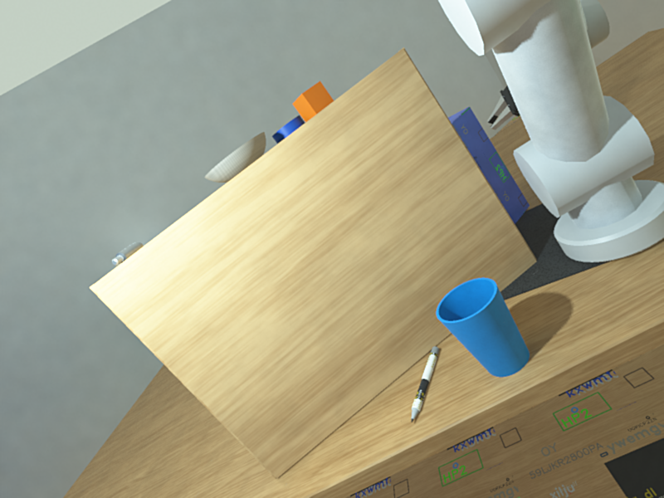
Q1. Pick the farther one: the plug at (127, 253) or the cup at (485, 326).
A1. The plug

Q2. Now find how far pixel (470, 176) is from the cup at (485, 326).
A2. 22.6 centimeters

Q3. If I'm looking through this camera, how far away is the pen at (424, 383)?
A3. 53.0 centimeters

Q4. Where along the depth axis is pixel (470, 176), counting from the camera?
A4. 56.6 centimeters

